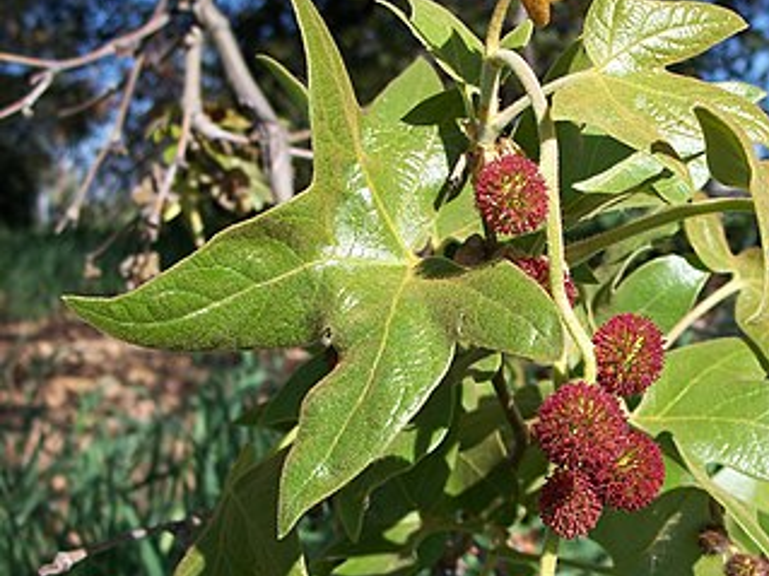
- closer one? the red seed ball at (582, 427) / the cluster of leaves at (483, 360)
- the red seed ball
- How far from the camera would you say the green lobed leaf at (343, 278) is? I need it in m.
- Somewhere near 0.481 m.
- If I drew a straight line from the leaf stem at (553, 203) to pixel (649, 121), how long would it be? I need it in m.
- approx 0.031 m
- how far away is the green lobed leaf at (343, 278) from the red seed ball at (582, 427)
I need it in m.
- 0.070 m or so.
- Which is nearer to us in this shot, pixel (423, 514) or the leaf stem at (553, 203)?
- Looks like the leaf stem at (553, 203).
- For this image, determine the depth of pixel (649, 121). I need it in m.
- It's 0.481 m away.
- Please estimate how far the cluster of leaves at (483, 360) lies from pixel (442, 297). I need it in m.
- Looks like 0.072 m.
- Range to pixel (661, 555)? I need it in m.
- Estimated at 0.525 m.
